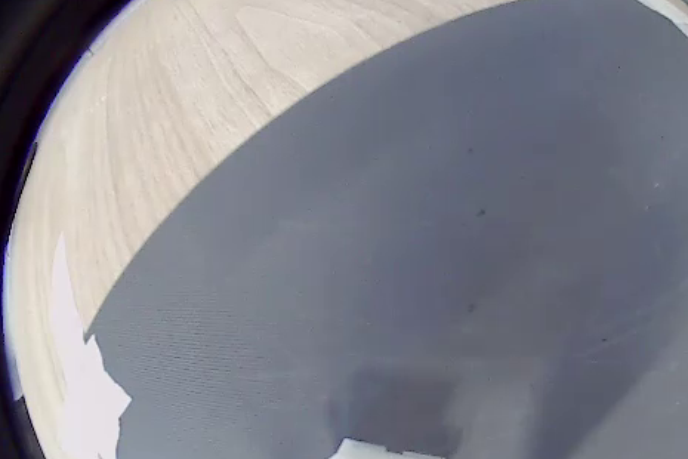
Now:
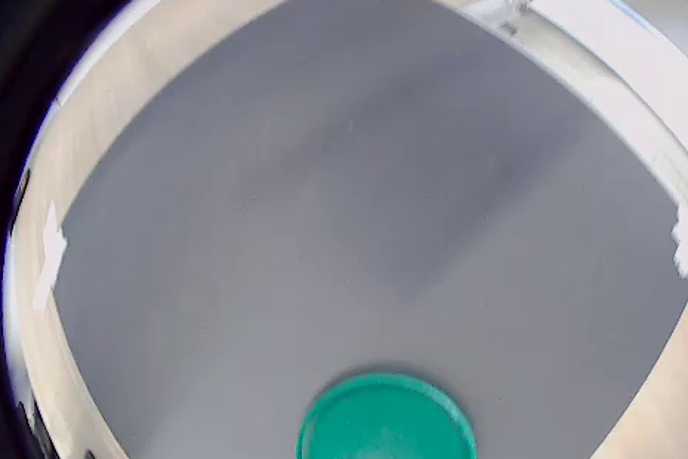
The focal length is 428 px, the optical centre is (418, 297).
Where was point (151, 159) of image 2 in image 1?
[496, 277]
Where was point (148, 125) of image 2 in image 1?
[432, 139]
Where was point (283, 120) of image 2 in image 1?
out of view
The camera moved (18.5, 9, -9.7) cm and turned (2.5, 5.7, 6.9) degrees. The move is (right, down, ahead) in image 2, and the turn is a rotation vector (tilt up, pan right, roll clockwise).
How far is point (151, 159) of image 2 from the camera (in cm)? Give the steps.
Same point in image 1: (496, 277)
Lens distortion: too large to triangulate
Estimated depth ≈ 19.7 cm
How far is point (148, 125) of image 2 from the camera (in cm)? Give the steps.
Same point in image 1: (432, 139)
Lens distortion: too large to triangulate
Estimated depth ≈ 20.0 cm
